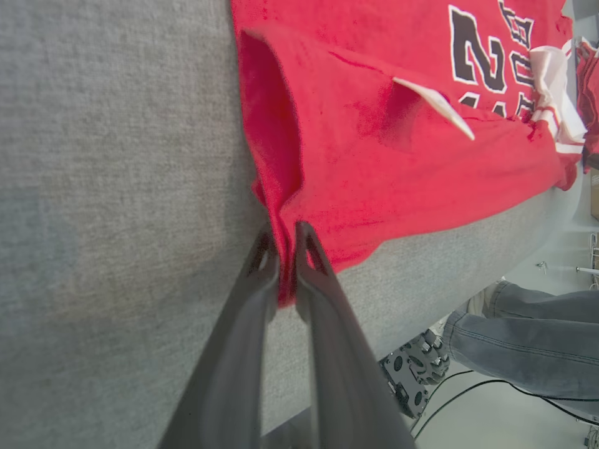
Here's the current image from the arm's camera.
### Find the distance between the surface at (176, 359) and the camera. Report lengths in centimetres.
10.2 centimetres

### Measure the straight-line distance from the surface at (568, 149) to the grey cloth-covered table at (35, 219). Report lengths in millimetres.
434 millimetres

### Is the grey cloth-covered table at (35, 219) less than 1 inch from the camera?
no

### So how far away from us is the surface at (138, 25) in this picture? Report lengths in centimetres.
7.9 centimetres

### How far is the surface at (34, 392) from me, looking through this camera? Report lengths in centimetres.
7.6 centimetres

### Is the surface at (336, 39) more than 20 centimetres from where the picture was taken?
no

